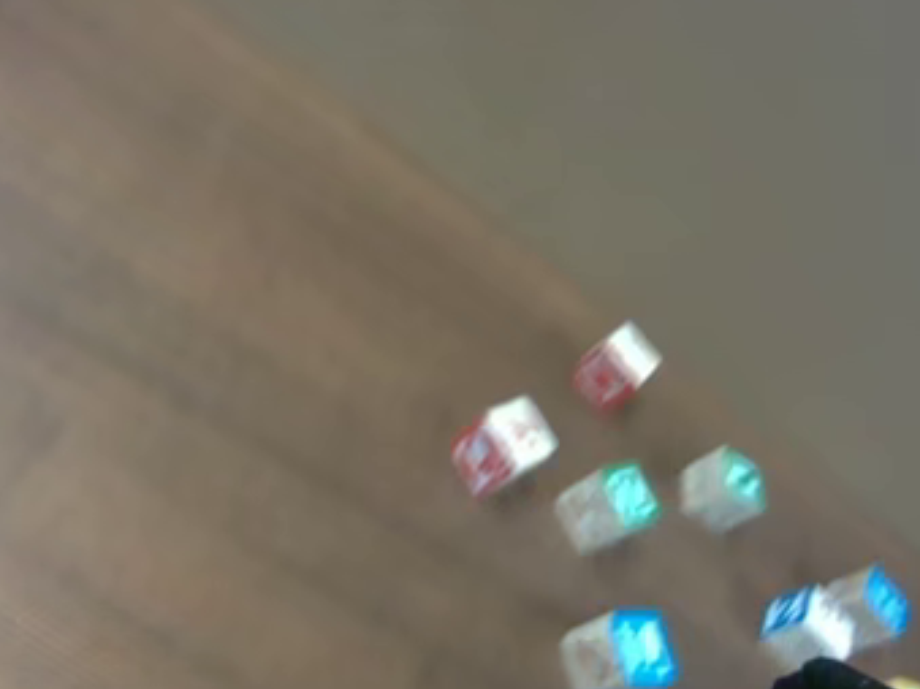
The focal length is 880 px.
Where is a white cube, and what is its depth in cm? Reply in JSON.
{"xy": [723, 486], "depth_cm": 47.7}
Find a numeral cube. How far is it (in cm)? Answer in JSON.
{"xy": [620, 660], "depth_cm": 36.3}
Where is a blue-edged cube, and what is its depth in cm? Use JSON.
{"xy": [807, 625], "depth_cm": 44.9}
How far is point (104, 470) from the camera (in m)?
0.317
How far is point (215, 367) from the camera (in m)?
0.369
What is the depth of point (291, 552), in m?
0.340
